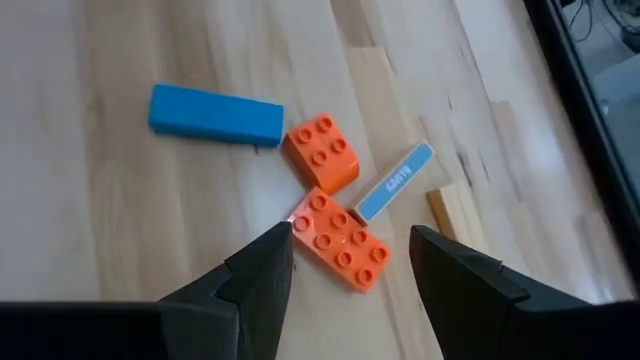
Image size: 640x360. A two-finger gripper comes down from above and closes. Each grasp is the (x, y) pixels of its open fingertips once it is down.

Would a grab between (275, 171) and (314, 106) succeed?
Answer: Yes

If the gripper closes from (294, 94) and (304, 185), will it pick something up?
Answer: No

